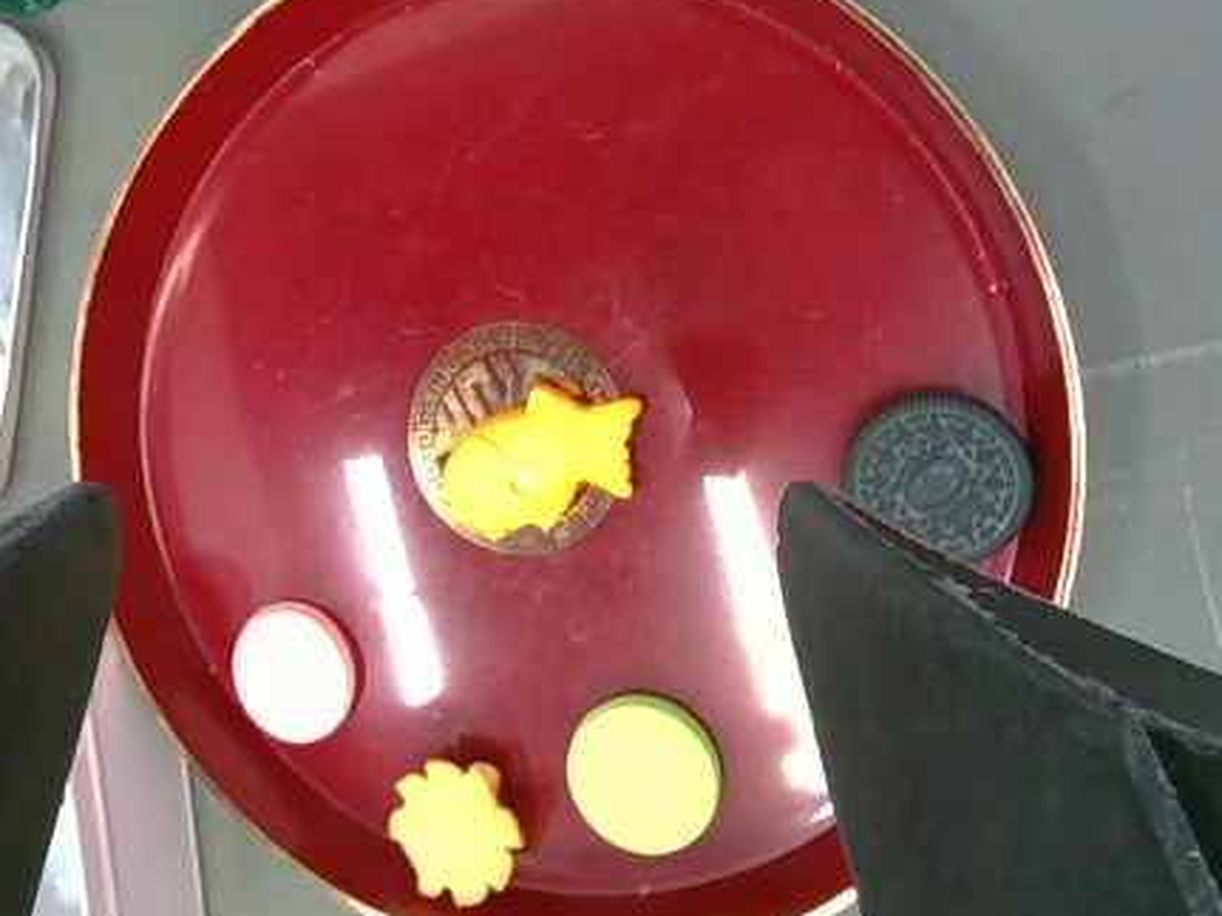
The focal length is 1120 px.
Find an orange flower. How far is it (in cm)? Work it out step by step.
Location: (457, 829)
Opposite edges: (425, 762), (484, 901)
Apparent size = √((484 − 425)² + (901 − 762)²) = 151 px
Real size ≈ 4.4 cm
Distance from the camera = focal length × real size / apparent size = 1120 × 4.4 / 151 = 32.6 cm
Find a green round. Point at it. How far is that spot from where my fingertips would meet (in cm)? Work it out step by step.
Where the fingertips would meet: pixel (445, 506), depth ≈ 14.9 cm
Green round: pixel (645, 769), depth ≈ 31.7 cm
Ahead = object depth − fingertip depth = 31.7 − 14.9 = 16.8 cm
Right of the fingertips ≈ 5.3 cm
Down from the fingertips ≈ 9.9 cm
Distance = √(ahead² + right² + down²) = √(16.8² + 5.3² + 9.9²) = 20.2 cm
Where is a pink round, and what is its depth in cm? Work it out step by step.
Location: (296, 673)
Opposite edges: (293, 602), (293, 744)
Apparent size = 744 − 602 = 142 px
Real size ≈ 4.7 cm
Distance from the camera = focal length × real size / apparent size = 1120 × 4.7 / 142 = 37.1 cm
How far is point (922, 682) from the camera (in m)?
0.104
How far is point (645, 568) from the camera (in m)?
0.322
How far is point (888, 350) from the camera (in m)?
0.294
